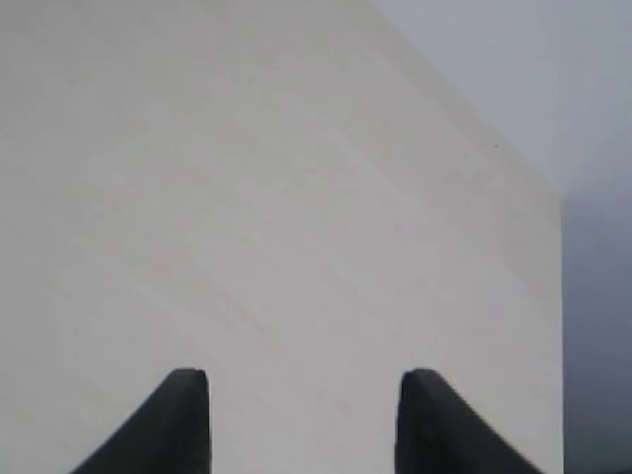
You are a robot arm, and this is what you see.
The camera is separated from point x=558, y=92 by 0.588 meters.
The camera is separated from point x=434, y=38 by 0.579 meters.
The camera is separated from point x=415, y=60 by 0.584 meters.
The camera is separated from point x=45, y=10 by 0.337 meters.
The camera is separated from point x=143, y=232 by 0.336 meters.
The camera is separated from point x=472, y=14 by 0.553 meters.
